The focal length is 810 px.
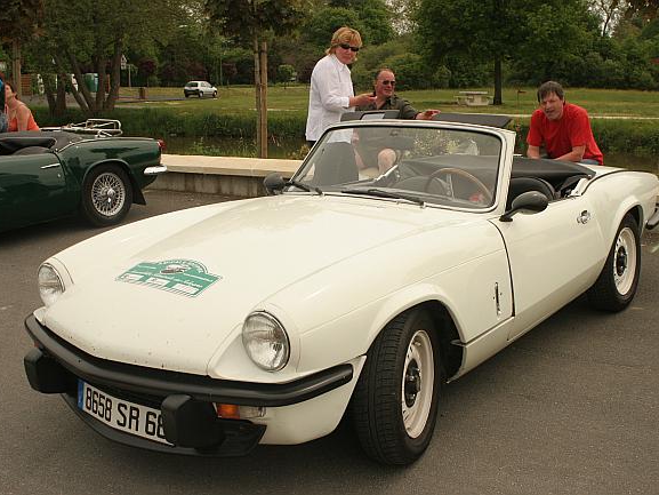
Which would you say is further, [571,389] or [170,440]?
[571,389]

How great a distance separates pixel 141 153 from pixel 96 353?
5875mm

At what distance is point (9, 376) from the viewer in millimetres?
4375

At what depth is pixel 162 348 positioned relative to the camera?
292cm

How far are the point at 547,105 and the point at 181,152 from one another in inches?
701

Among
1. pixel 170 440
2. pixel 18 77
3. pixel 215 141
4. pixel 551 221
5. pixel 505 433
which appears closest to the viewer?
pixel 170 440

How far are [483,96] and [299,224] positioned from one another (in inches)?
1472

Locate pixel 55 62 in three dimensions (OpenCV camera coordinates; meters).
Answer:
(-11.04, -7.45, 32.76)

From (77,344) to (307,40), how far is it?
7933 centimetres

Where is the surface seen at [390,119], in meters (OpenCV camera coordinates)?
(0.37, -0.78, 4.93)

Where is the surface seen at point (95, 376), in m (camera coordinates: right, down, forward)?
(-0.86, 0.48, 3.00)

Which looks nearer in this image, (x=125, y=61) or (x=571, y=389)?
(x=571, y=389)

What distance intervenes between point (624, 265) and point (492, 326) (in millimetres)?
2187

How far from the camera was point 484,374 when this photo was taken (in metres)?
4.38

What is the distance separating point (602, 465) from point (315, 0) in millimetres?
11569

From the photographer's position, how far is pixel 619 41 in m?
57.5

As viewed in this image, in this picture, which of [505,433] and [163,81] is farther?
[163,81]

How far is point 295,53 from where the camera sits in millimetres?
77846

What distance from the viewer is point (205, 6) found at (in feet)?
38.6

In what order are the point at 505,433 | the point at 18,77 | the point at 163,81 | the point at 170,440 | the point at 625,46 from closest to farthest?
the point at 170,440 → the point at 505,433 → the point at 18,77 → the point at 625,46 → the point at 163,81

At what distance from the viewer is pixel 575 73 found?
50.3 m

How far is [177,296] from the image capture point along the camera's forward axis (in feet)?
10.3

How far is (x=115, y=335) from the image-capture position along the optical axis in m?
3.03
